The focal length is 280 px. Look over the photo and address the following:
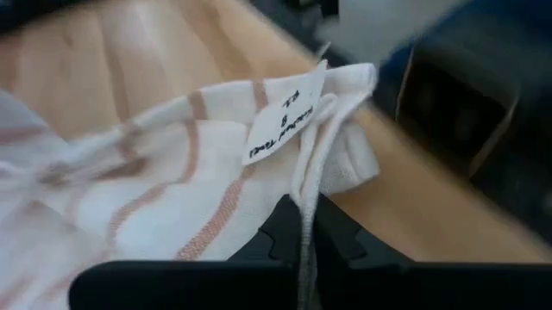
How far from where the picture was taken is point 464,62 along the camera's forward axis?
0.095 m

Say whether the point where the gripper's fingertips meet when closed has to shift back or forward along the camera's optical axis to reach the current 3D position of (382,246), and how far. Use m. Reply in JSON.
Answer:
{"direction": "back", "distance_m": 0.046}

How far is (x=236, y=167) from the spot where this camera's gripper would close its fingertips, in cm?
4.6

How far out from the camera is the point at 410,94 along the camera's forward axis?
123 millimetres

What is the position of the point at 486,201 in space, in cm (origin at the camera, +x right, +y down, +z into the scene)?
(8.8, 1.8, 11.7)

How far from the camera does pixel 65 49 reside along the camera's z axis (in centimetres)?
29.2

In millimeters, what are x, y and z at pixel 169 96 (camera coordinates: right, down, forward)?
(-80, -46, 205)

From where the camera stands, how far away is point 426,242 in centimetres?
11.3

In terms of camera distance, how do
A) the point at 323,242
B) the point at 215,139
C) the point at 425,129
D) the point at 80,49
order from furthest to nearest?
1. the point at 80,49
2. the point at 215,139
3. the point at 425,129
4. the point at 323,242

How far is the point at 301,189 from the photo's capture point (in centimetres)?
10.3

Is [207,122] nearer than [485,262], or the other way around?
[485,262]

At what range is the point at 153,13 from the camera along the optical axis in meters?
0.300

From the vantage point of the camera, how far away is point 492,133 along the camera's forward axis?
0.321 ft

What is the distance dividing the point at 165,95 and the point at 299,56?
10.3 cm

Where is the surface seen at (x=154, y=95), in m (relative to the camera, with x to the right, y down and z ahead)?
(-0.093, -0.048, 0.210)

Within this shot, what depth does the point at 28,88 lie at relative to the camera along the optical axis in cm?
25.8

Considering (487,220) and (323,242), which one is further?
(487,220)

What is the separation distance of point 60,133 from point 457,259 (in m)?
0.256

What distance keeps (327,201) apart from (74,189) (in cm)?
14.7

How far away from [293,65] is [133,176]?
127 mm

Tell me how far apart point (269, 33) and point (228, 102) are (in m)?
0.103

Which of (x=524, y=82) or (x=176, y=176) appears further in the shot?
(x=176, y=176)

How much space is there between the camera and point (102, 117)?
0.207 metres

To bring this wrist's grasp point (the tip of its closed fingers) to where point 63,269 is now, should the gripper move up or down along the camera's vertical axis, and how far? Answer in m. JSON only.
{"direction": "down", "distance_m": 0.035}

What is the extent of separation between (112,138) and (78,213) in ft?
0.147

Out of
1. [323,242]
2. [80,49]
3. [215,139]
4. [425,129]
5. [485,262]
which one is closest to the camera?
[323,242]

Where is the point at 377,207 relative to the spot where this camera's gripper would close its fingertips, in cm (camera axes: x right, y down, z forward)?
(3.4, 0.3, 1.6)
